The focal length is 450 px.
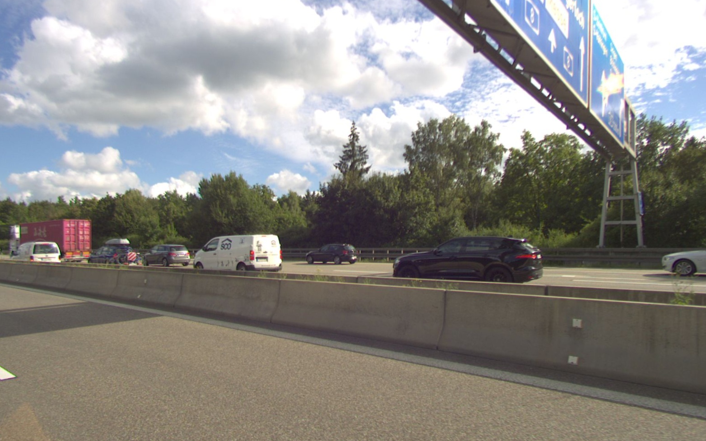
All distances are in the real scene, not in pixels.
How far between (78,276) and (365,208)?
28.5 meters

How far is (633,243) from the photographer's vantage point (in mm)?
28664

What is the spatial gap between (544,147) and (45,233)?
52.1 m

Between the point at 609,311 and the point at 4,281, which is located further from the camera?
the point at 4,281

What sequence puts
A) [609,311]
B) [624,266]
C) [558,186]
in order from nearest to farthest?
1. [609,311]
2. [624,266]
3. [558,186]

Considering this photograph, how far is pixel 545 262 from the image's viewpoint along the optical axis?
12.8 metres

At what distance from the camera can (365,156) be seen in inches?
2345

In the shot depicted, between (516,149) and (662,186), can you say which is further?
(516,149)

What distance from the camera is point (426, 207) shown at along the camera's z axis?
1617 inches

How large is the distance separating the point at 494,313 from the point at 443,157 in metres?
51.9

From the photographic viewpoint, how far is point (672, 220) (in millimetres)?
27390

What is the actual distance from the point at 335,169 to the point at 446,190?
47.1 feet

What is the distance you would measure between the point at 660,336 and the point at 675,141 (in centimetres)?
4705

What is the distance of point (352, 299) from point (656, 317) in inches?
162

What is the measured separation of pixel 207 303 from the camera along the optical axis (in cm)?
979

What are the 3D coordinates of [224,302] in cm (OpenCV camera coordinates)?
(-276, 171, 951)

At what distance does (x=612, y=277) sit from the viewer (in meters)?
18.3

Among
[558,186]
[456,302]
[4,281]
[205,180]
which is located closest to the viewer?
[456,302]

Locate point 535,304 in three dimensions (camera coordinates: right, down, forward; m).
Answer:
(2.25, 1.01, 5.66)

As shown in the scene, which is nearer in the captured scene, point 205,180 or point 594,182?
point 594,182

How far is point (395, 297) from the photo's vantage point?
6.93 metres

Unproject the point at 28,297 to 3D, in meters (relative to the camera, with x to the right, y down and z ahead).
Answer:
(-9.91, 2.29, 13.18)

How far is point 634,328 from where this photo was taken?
500cm
